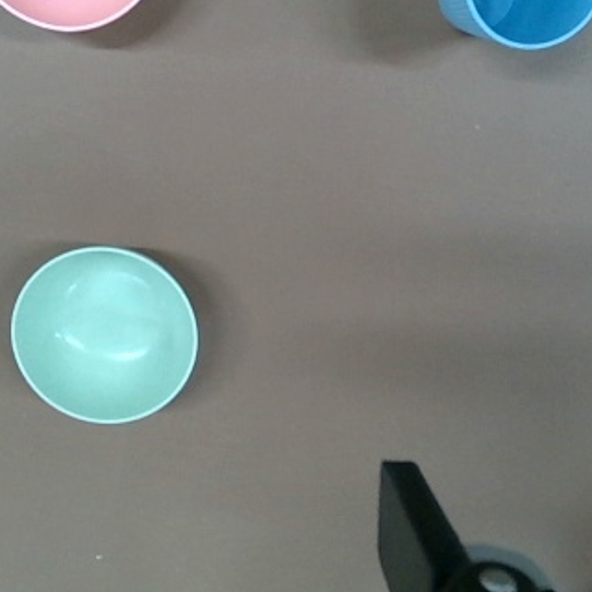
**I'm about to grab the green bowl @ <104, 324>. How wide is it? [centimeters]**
13.6 centimeters, roughly.

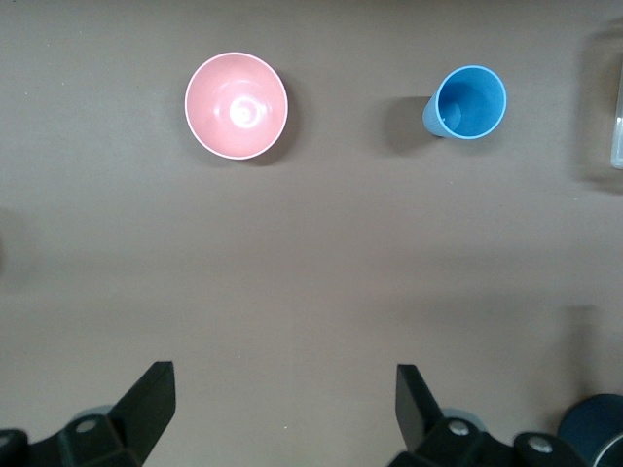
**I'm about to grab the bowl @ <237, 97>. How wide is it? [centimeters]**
13.6 centimeters, roughly.

